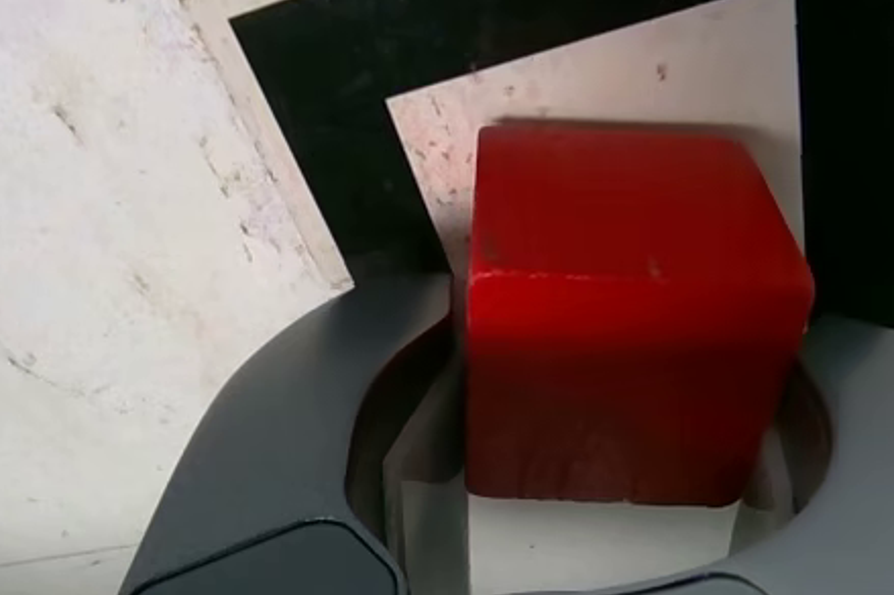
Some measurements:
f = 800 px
**I need the width of the matte red cube at (640, 290). Measure in cm. Roughly is fine.**
approx. 4 cm

**Depth to the matte red cube at (640, 290), please. Measure in cm. Roughly is fine.**
approx. 9 cm

